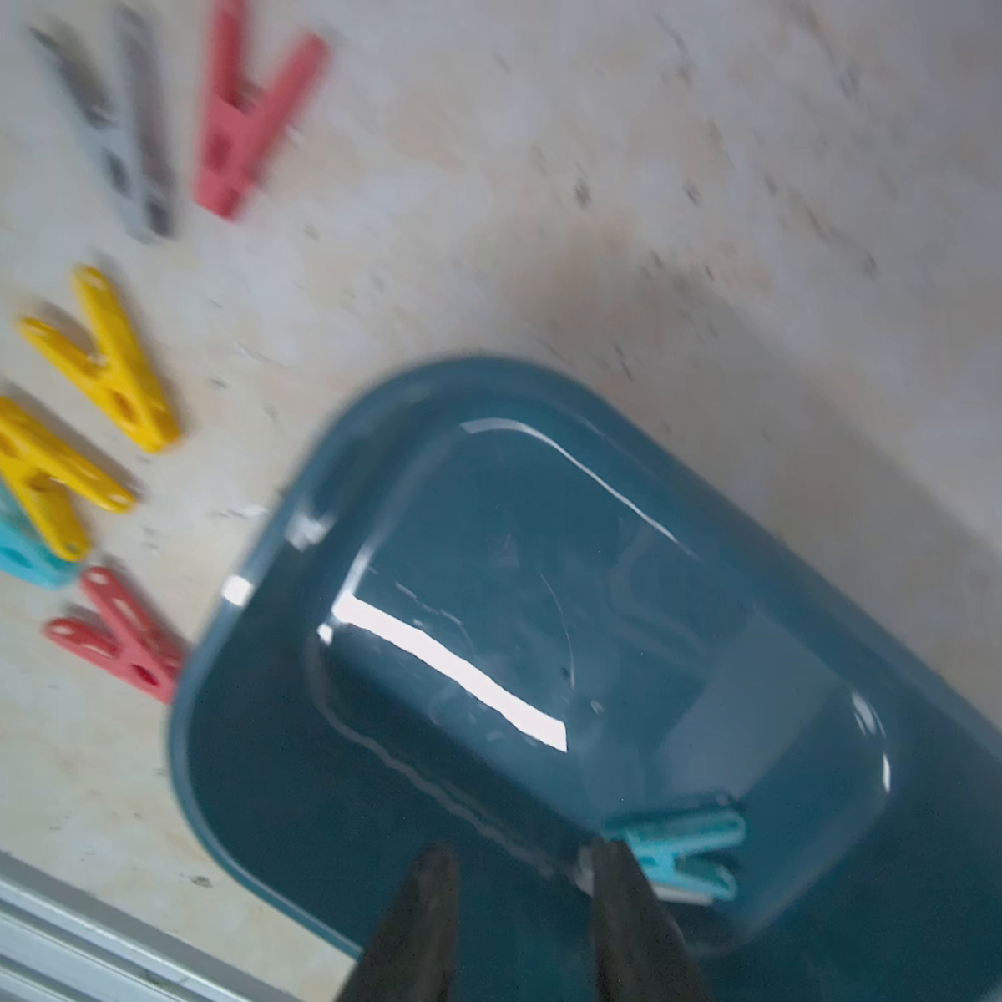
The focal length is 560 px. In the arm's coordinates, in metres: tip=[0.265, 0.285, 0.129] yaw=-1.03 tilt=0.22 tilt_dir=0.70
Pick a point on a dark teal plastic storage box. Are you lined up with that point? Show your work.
Dark teal plastic storage box: at (519, 556)
Spot straight below the gripper: (543, 590)
Offset right in the picture ≈ -0.008 m
Offset up in the picture ≈ 0.012 m
Picture right, in the arm's axes = (cos(yaw), sin(yaw)) = (cos(-1.03), sin(-1.03)) = (0.515, -0.857)
Picture up, in the arm's axes = (-sin(yaw), cos(yaw)) = (0.857, 0.515)
Move = offset right × picture right + offset up × picture up = -0.008 × (0.515, -0.857) + 0.012 × (0.857, 0.515) = (0.006, 0.013) m
New position = tip + move = (0.265, 0.285) + (0.006, 0.013) = (0.271, 0.298) m
Distance to move = √(0.006² + 0.013²) = 0.014 m
Lined up (within 0.02 m)? 0.014 < 0.02, so yes
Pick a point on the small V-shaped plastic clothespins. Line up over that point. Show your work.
Small V-shaped plastic clothespins: at (124, 395)
Spot straight below the gripper: (543, 590)
Offset right in the picture ≈ -0.140 m
Offset up in the picture ≈ 0.064 m
Picture right, in the arm's axes = (cos(yaw), sin(yaw)) = (cos(-1.03), sin(-1.03)) = (0.515, -0.857)
Picture up, in the arm's axes = (-sin(yaw), cos(yaw)) = (0.857, 0.515)
Move = offset right × picture right + offset up × picture up = -0.140 × (0.515, -0.857) + 0.064 × (0.857, 0.515) = (-0.017, 0.153) m
New position = tip + move = (0.265, 0.285) + (-0.017, 0.153) = (0.248, 0.438) m
Distance to move = √((-0.017)² + 0.153²) = 0.154 m
Lined up before the move (within 0.02 m)? 0.154 ≥ 0.02, so no
